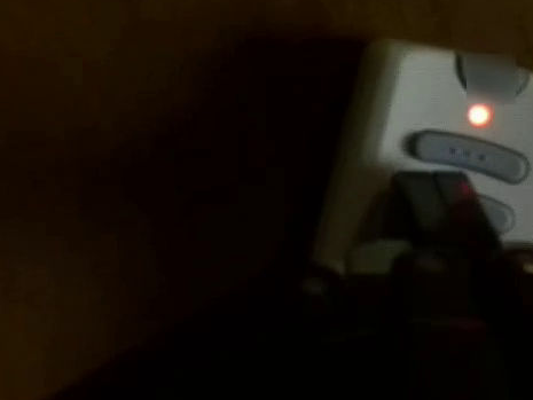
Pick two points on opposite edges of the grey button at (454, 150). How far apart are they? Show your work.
Physical size ≈ 2.7 cm
Edges: (411, 140), (528, 169)
Apparent size = √((528 − 411)² + (169 − 140)²) = 121 px
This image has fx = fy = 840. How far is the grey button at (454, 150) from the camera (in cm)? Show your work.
Depth = focal length × physical size / apparent size = 840 × 2.7 / 121 = 18.7 cm
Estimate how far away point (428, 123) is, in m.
0.178
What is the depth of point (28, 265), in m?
0.199
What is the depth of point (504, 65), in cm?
17.9
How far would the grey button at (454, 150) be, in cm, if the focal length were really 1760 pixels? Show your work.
Depth = focal length × physical size / apparent size = 1760 × 2.7 / 121 = 39.3 cm
